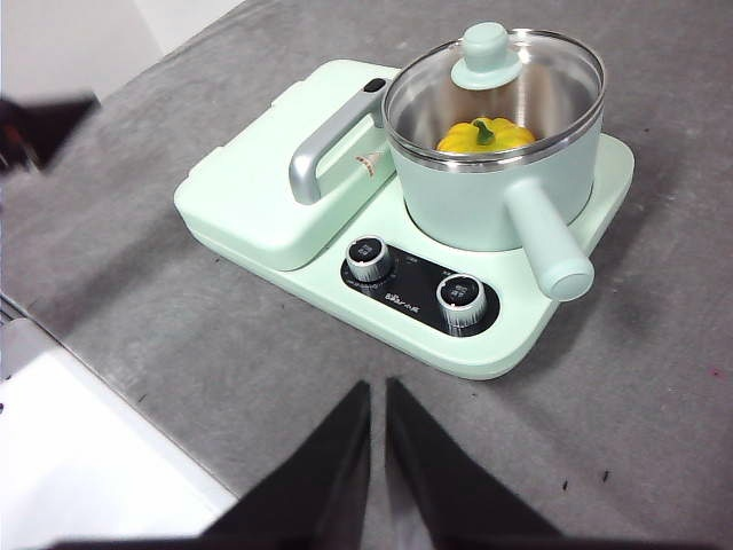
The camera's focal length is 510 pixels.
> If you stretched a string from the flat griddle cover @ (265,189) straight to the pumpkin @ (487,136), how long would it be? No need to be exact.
approx 8in
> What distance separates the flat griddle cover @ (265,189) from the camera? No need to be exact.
It's roughly 18in from the lens.
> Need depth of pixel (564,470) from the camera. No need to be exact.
About 13in from the camera.
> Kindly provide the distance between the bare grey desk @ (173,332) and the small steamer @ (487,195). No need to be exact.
About 13in.
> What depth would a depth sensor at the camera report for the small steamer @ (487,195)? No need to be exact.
I'd say 14in.
